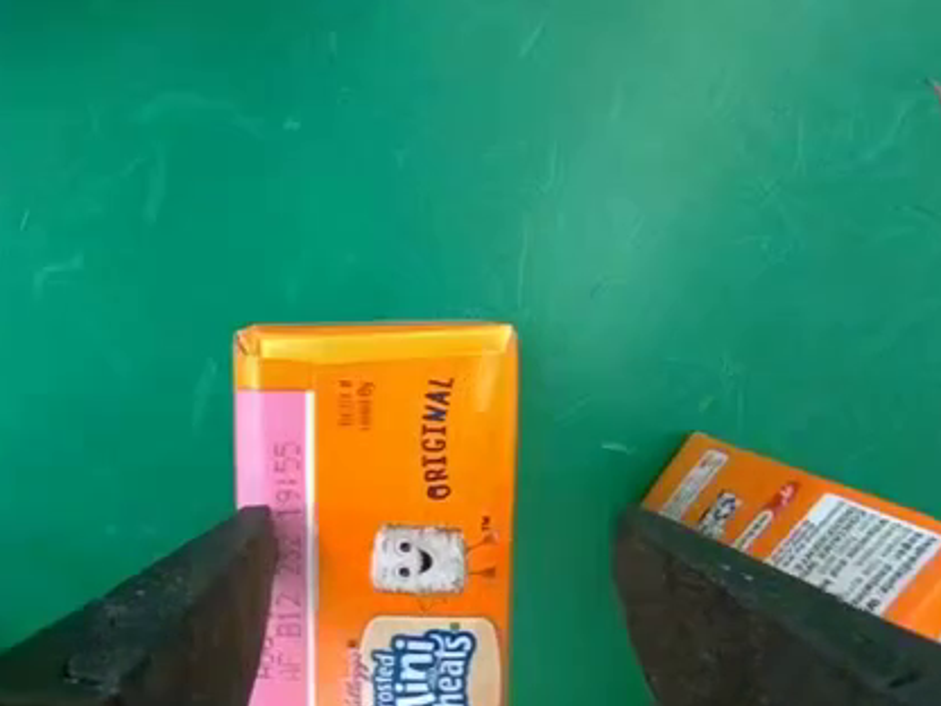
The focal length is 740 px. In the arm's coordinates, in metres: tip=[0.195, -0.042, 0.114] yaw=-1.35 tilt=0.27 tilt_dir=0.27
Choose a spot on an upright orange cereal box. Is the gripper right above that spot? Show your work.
Upright orange cereal box: at (378, 564)
Going straight down, the gripper lands at: (447, 537)
Gap right in the image ≈ -0.010 m
Gap up in the image ≈ -0.005 m
Image right, in the arm's axes = (cos(yaw), sin(yaw)) = (cos(-1.35), sin(-1.35)) = (0.219, -0.976)
Image up, in the arm's axes = (-sin(yaw), cos(yaw)) = (0.976, 0.219)
Move = gap right * image right + gap up * image up = -0.010 * (0.219, -0.976) + (-0.005) * (0.976, 0.219) = (-0.007, 0.009) m
New position = tip + move = (0.195, -0.042) + (-0.007, 0.009) = (0.188, -0.033) m
Length of the move = sqrt((-0.007)^2 + 0.009^2) = 0.011 m
Lined up (within 0.02 m)? 0.011 < 0.02, so yes
